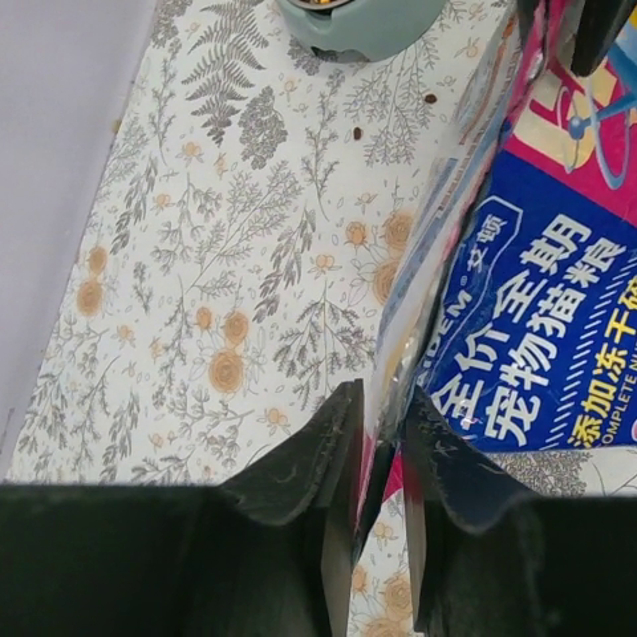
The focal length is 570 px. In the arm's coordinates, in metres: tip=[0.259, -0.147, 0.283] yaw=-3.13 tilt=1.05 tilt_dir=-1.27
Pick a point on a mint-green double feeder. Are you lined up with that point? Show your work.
Mint-green double feeder: at (366, 27)
Going straight down, the gripper lands at: (450, 393)
Gap right in the image ≈ -0.127 m
Gap up in the image ≈ 0.277 m
Image right, in the arm's axes = (cos(yaw), sin(yaw)) = (cos(-3.13), sin(-3.13)) = (-1.000, -0.012)
Image up, in the arm's axes = (-sin(yaw), cos(yaw)) = (0.012, -1.000)
Move = gap right × image right + gap up × image up = -0.127 × (-1.000, -0.012) + 0.277 × (0.012, -1.000) = (0.130, -0.275) m
Target = tip + move = (0.259, -0.147) + (0.130, -0.275) = (0.389, -0.422) m
Distance to move = √(0.130² + (-0.275)²) = 0.304 m
Lined up (within 0.02 m)? 0.304 ≥ 0.02, so no
